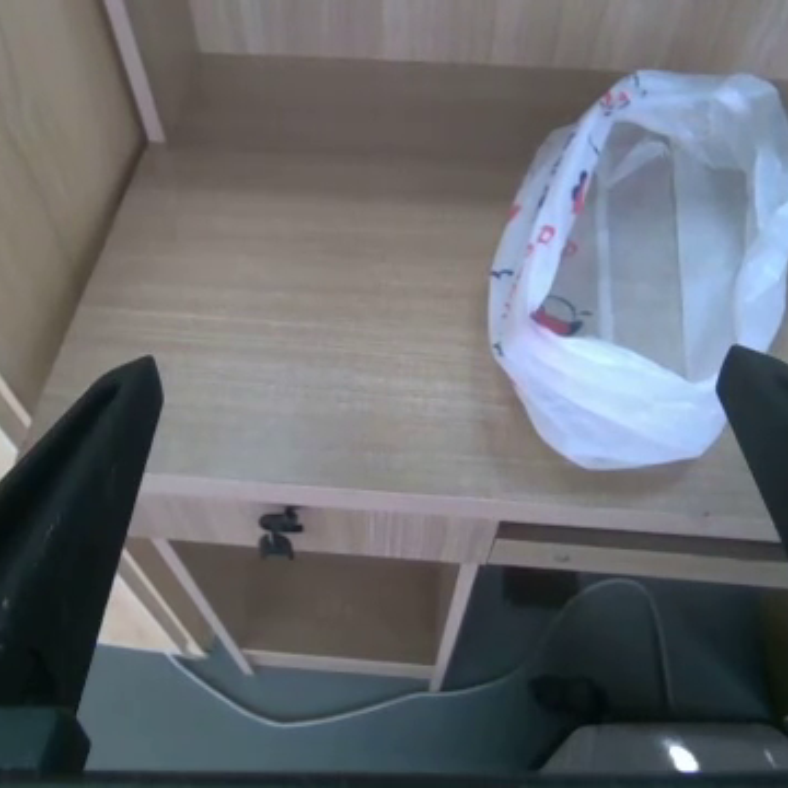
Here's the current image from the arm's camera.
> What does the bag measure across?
Approx. 191 mm.
